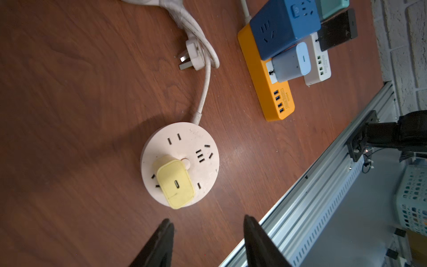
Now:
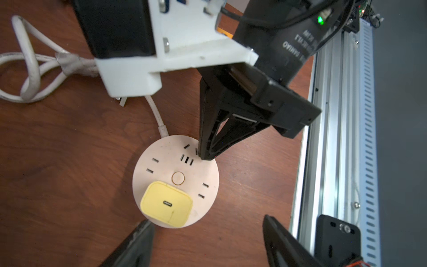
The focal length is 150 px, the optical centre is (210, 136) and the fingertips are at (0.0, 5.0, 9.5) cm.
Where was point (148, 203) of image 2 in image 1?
[163, 174]
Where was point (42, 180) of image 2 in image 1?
[73, 68]
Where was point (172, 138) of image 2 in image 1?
[201, 131]
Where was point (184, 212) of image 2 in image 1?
[183, 200]
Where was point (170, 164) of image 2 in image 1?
[187, 149]
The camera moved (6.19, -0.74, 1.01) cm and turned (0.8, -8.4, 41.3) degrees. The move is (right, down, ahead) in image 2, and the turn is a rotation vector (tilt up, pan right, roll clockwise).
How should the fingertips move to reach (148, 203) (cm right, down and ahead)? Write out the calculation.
Same point in image 1: (163, 174)
Lens distortion: small
Corrected for the turn = (163, 174) rotated by (-0.8, 8.4, -41.3) degrees = (221, 189)
Disparity in x = 221 - 148 = 73 px
Pixels from centre = 221 - 210 = 11 px
Depth = (focal length * move right - pixels from centre * move ahead) / disparity = (150 * 6.19 - 11 * 1.01) / 73 = (928.5 - 11.11) / 73 = 917.39 / 73 = 12.6 cm
Right of the camera ~ -5.2 cm
Down from the camera ~ 5.3 cm
Offset = (right, down, depth) - fingertips = (-5.2, 5.3, 12.6) - (0.0, 5.0, 9.5) = (-5.2, 0.3, 3.1) cm
Would the fingertips close on that exact spot? no
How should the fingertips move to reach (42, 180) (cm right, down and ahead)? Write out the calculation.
Same point in image 1: (73, 68)
Lens distortion: small
Corrected for the turn = (73, 68) rotated by (-0.8, 8.4, -41.3) degrees = (100, 165)
Disparity in x = 100 - 42 = 58 px
Pixels from centre = 100 - 210 = -110 px
Depth = (focal length * move right - pixels from centre * move ahead) / disparity = (150 * 6.19 - (-110) * 1.01) / 58 = (928.5 - (-111.1)) / 58 = 1039.6 / 58 = 17.9 cm
Right of the camera ~ -20.2 cm
Down from the camera ~ 4.9 cm
Offset = (right, down, depth) - fingertips = (-20.2, 4.9, 17.9) - (0.0, 5.0, 9.5) = (-20.2, -0.1, 8.4) cm
Would the fingertips close on that exact spot? no
